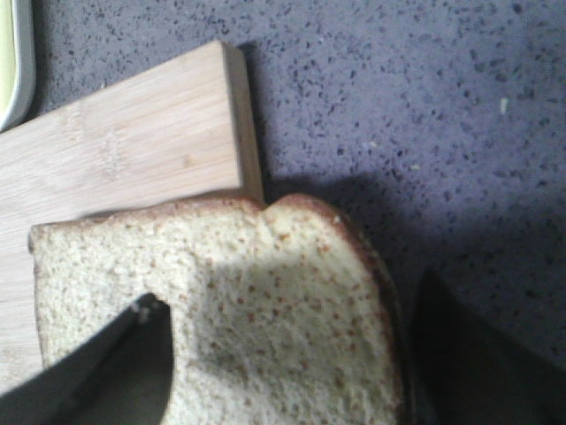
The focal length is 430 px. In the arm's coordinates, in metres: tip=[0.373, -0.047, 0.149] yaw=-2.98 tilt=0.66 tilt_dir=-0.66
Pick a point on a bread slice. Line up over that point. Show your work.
Bread slice: at (279, 297)
Where the gripper would land: (304, 317)
Error right in the picture ≈ -0.008 m
Error up in the picture ≈ 0.005 m
Picture right, in the arm's axes = (cos(yaw), sin(yaw)) = (cos(-2.98), sin(-2.98)) = (-0.987, -0.161)
Picture up, in the arm's axes = (-sin(yaw), cos(yaw)) = (0.161, -0.987)
Move = error right × picture right + error up × picture up = -0.008 × (-0.987, -0.161) + 0.005 × (0.161, -0.987) = (0.009, -0.004) m
Goal = tip + move = (0.373, -0.047) + (0.009, -0.004) = (0.382, -0.051) m
Distance to move = √(0.009² + (-0.004)²) = 0.010 m
Lined up before the move (within 0.02 m)? 0.010 < 0.02, so yes
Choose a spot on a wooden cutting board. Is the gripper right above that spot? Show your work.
Wooden cutting board: at (164, 135)
Where the gripper would land: (304, 317)
Error right in the picture ≈ -0.067 m
Error up in the picture ≈ 0.065 m
Picture right, in the arm's axes = (cos(yaw), sin(yaw)) = (cos(-2.98), sin(-2.98)) = (-0.987, -0.161)
Picture up, in the arm's axes = (-sin(yaw), cos(yaw)) = (0.161, -0.987)
Move = error right × picture right + error up × picture up = -0.067 × (-0.987, -0.161) + 0.065 × (0.161, -0.987) = (0.077, -0.053) m
Goal = tip + move = (0.373, -0.047) + (0.077, -0.053) = (0.450, -0.100) m
Distance to move = √(0.077² + (-0.053)²) = 0.093 m
Lined up (within 0.02 m)? 0.093 ≥ 0.02, so no
